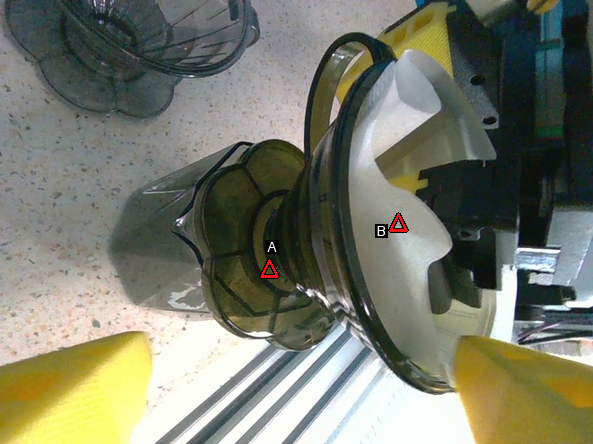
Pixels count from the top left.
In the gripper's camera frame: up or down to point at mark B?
up
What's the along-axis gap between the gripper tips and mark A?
6.2 cm
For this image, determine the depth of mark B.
8.5 cm
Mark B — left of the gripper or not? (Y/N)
N
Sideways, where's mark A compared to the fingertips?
left by 1.4 cm
